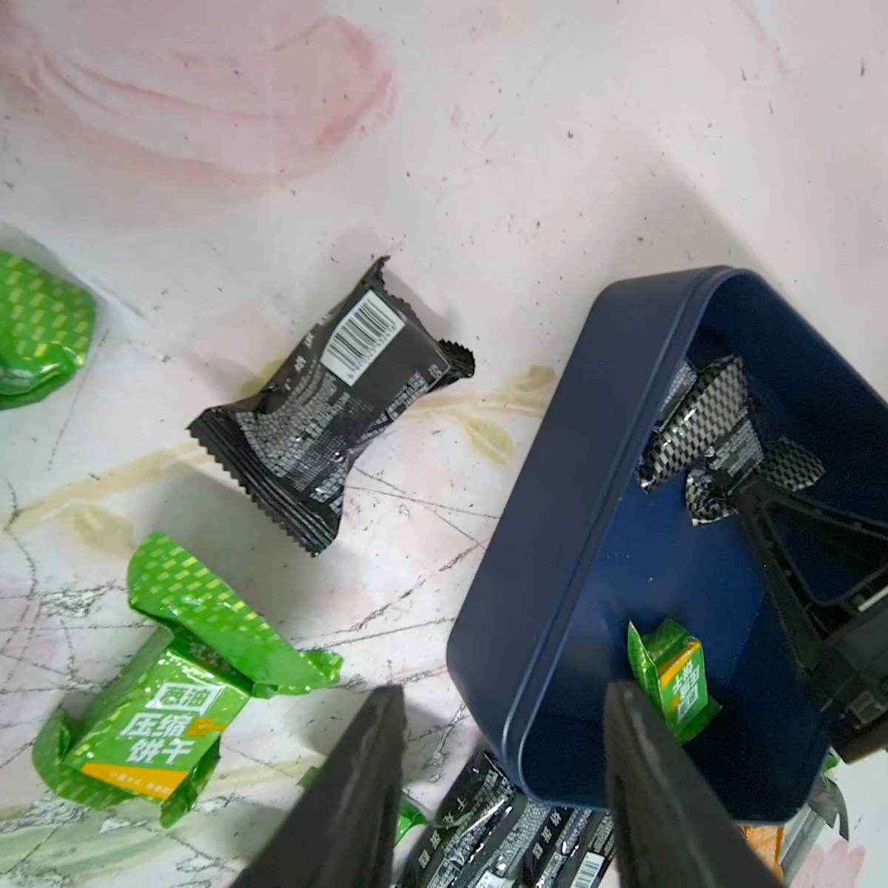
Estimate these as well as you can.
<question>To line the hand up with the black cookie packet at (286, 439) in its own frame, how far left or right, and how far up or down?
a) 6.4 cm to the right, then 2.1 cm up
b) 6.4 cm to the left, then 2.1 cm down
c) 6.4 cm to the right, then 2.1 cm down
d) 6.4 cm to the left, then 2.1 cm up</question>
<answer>d</answer>
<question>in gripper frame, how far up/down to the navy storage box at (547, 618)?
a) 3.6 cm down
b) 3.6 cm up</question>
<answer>a</answer>
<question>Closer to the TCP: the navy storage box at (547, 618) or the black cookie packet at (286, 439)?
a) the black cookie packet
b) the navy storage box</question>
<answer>b</answer>
